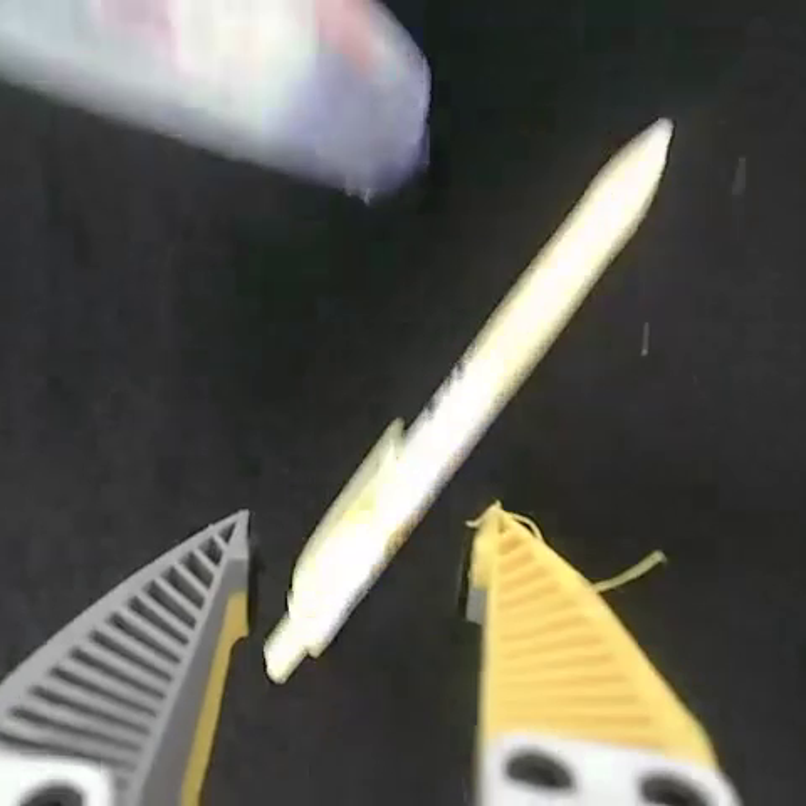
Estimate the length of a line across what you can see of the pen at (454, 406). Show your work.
Real span ~ 16.2 cm
Edges: (266, 661), (668, 119)
Span in pixels = sqrt((668 - 266)**2 + (661 - 119)**2) = 675 px
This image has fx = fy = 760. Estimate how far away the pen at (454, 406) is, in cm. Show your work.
Distance = focal length * real span / span in pixels = 760 * 16.2 / 675 = 18.2 cm
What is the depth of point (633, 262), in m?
0.181
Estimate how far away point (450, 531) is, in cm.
18.4
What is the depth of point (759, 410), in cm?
17.5
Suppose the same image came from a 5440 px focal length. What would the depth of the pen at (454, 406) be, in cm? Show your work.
Distance = focal length * real span / span in pixels = 5440 * 16.2 / 675 = 130.6 cm
